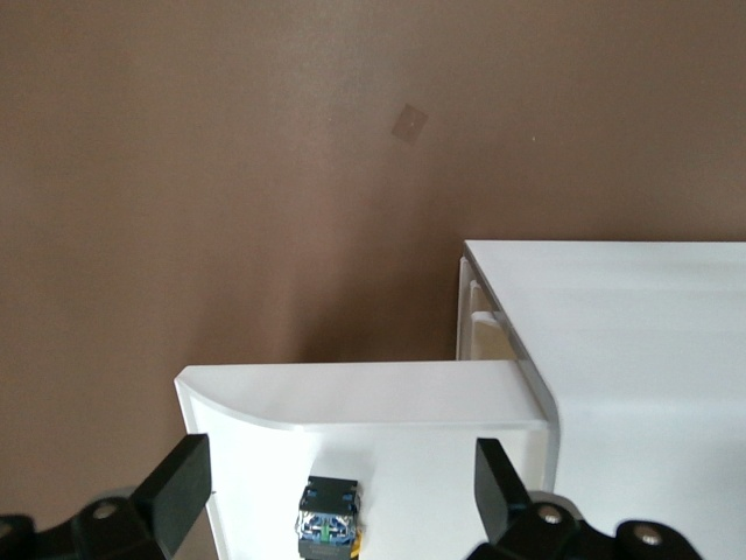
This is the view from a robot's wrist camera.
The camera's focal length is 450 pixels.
The distance separating the button from the fingertips is 135 mm.
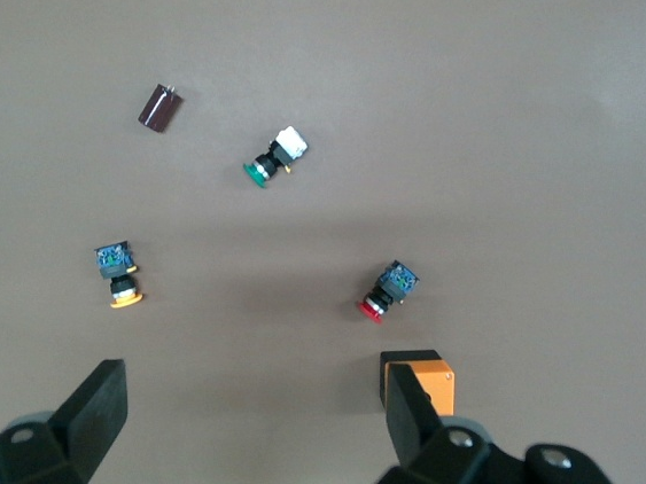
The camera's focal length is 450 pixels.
The distance separating the button from the fingertips is 431 mm.
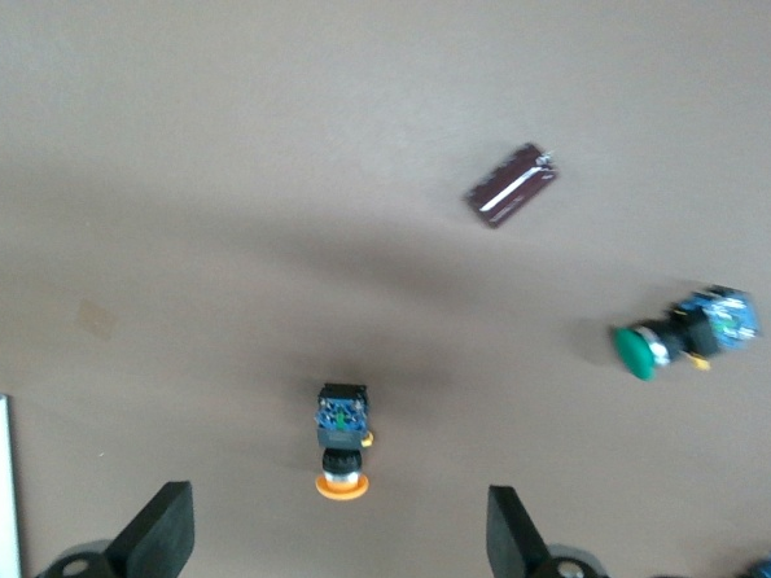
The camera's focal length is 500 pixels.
The distance separating the green-capped button from the fingertips is 261 mm.
